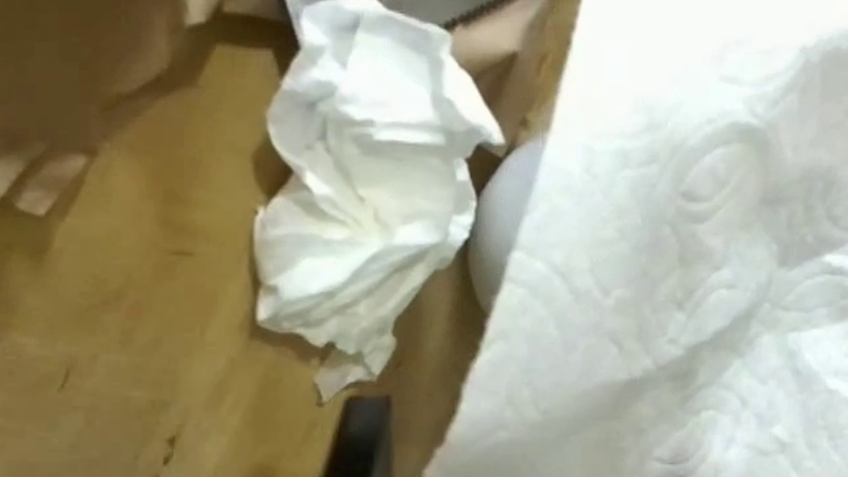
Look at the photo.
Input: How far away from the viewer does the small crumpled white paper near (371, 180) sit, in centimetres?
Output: The depth is 24.0 centimetres.
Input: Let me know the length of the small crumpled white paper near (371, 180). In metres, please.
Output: around 0.088 metres
